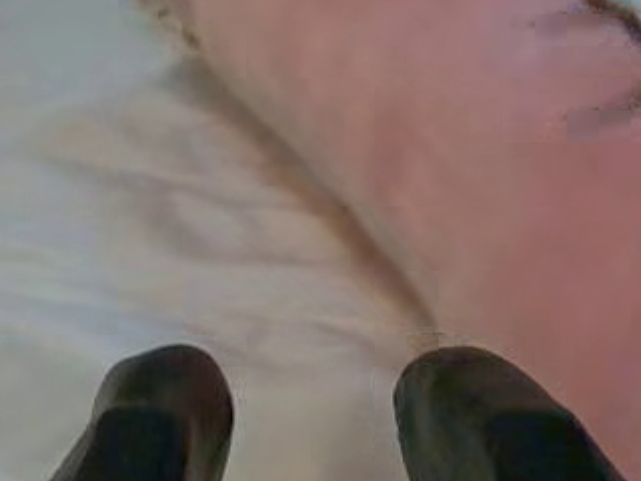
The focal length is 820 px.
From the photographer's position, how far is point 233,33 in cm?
27.0

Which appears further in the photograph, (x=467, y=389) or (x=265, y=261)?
(x=265, y=261)

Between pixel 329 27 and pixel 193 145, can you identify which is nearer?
pixel 329 27

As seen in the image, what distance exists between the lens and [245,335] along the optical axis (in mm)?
276

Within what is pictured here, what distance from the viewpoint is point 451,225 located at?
174 millimetres

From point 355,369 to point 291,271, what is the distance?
0.193ft

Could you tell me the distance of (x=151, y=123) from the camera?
42.6 centimetres

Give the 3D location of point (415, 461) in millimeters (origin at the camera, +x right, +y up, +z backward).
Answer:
(12, -29, -104)

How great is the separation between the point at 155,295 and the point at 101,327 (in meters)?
0.024

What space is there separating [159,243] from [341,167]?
0.471 feet

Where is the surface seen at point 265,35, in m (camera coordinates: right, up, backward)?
(-0.017, 0.061, -0.247)

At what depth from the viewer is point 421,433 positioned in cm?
10.1

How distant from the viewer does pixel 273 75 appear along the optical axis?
245 mm

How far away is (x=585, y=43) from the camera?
16.4 centimetres

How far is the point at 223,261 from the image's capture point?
0.314 m

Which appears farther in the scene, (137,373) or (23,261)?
(23,261)

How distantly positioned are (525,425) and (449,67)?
11.6cm
